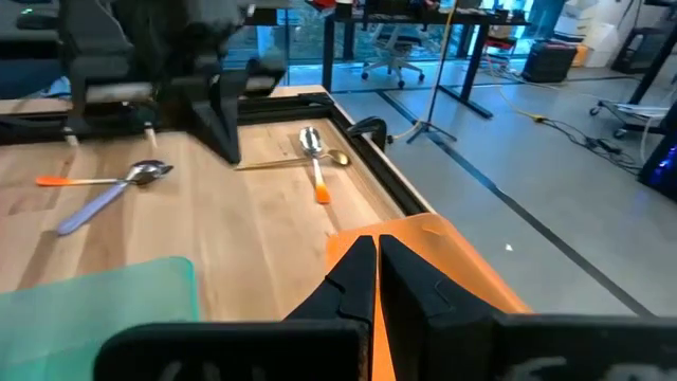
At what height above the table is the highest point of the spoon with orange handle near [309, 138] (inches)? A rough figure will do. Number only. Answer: 1
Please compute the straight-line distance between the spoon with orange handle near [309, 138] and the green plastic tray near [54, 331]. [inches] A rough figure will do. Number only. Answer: 16
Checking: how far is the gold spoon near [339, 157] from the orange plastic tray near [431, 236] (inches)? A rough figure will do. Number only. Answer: 10
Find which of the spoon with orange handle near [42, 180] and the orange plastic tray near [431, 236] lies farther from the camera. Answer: spoon with orange handle
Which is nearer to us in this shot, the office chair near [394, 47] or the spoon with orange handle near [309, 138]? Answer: spoon with orange handle
